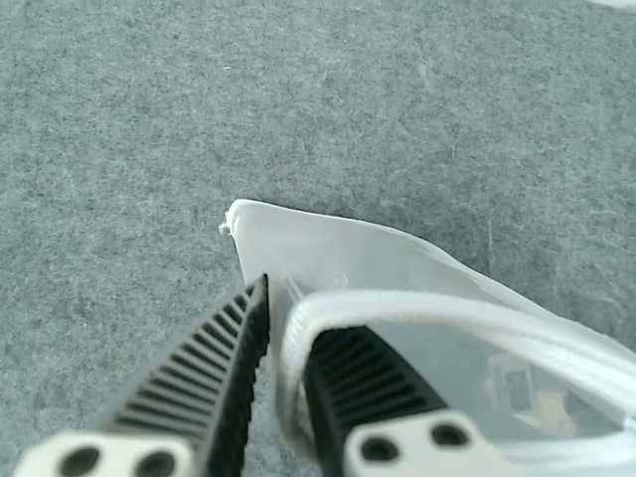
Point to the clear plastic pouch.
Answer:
(397, 268)

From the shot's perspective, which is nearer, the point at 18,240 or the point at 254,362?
the point at 254,362

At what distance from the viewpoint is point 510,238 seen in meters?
0.316

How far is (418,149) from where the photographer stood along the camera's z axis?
325 mm

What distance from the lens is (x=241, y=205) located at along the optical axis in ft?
0.995

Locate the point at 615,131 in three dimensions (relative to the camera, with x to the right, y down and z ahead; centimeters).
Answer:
(22.7, -8.3, 34.1)

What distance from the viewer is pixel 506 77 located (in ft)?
1.132

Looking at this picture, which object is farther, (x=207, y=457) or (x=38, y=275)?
(x=38, y=275)

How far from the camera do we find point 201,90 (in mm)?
325

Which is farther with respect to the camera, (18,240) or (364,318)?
(18,240)

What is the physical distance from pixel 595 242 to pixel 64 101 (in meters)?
0.391

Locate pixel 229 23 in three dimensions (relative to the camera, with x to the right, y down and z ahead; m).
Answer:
(-0.067, -0.167, 0.344)

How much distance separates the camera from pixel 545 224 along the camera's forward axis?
32.2 cm

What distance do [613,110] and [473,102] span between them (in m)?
0.111

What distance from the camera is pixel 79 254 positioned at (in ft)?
0.945

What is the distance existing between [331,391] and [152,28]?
33.7 cm

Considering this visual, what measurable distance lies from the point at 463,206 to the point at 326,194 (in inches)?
3.86

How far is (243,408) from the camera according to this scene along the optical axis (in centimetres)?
10.0
